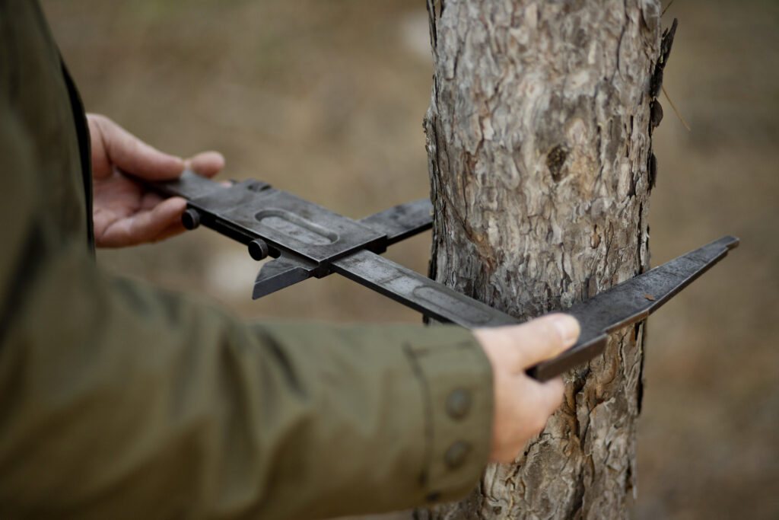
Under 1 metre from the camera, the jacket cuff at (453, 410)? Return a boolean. True
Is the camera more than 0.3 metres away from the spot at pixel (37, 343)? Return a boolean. True
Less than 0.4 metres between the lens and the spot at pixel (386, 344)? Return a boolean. False
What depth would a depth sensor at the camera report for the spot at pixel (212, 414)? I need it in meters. 0.620
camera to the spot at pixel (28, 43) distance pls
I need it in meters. 0.663
